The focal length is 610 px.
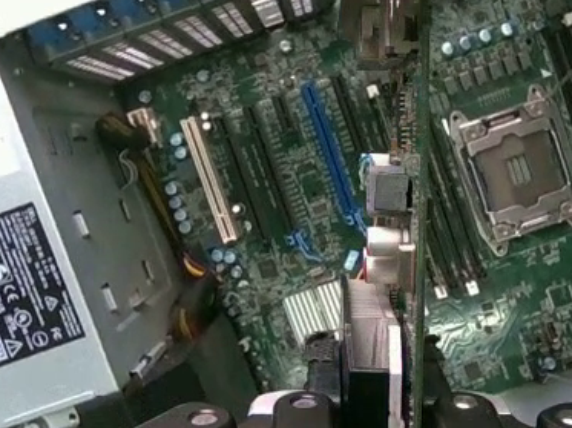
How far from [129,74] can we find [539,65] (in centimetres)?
26.6

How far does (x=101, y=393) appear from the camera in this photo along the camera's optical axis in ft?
0.921

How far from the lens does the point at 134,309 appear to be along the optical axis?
325mm

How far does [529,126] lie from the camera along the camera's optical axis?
38.4 centimetres

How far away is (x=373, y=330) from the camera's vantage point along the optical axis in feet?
0.437

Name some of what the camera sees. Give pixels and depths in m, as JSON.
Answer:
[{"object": "gpu", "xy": [394, 206], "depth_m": 0.136}, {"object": "motherboard", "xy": [539, 253], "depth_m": 0.397}]

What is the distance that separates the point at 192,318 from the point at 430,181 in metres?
0.174

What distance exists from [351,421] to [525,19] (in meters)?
0.341

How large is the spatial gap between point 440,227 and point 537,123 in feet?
0.308

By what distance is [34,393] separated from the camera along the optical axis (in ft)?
0.928

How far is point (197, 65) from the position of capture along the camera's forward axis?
0.404 m

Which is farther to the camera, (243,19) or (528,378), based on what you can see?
(528,378)

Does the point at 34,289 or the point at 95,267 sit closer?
the point at 34,289

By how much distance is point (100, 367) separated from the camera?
0.917ft

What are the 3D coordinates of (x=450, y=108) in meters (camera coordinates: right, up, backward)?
(0.109, 0.070, -0.391)

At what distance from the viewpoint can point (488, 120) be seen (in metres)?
0.387

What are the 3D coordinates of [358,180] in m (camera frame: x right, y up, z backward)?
(0.048, 0.023, -0.399)

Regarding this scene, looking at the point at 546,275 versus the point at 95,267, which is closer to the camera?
the point at 95,267
